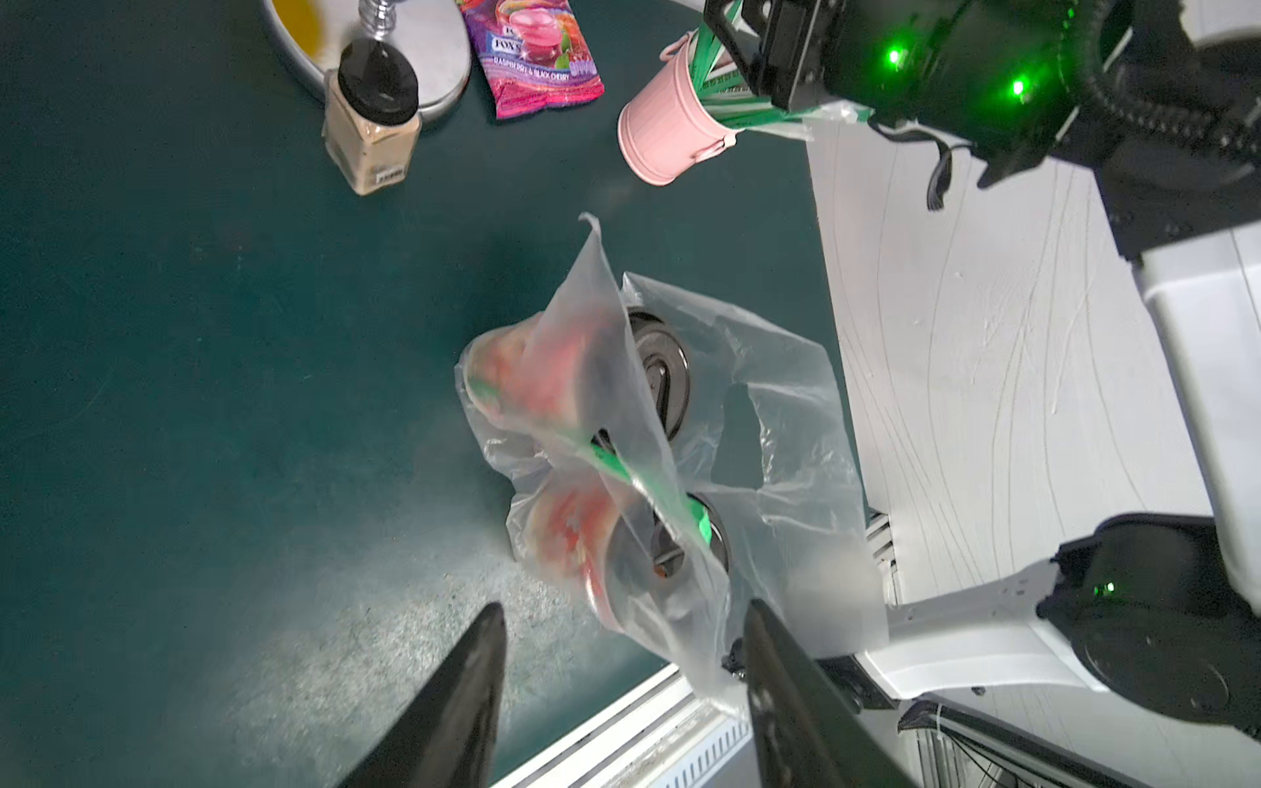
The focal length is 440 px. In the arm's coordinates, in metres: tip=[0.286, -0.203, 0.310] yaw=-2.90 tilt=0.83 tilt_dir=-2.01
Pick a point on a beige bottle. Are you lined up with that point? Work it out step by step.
Beige bottle: pixel (374, 102)
Spot straight below the gripper: (405, 502)
Offset right in the picture ≈ -0.045 m
Offset up in the picture ≈ 0.222 m
Picture right, in the arm's axes = (cos(yaw), sin(yaw)) = (cos(-2.90), sin(-2.90)) = (-0.971, -0.239)
Picture up, in the arm's axes = (-sin(yaw), cos(yaw)) = (0.239, -0.971)
Move = offset right × picture right + offset up × picture up = -0.045 × (-0.971, -0.239) + 0.222 × (0.239, -0.971) = (0.097, -0.205) m
Target = tip + move = (0.286, -0.203) + (0.097, -0.205) = (0.383, -0.408) m
Length of the move = √(0.097² + (-0.205)²) = 0.227 m
Lined up (within 0.02 m)? 0.227 ≥ 0.02, so no
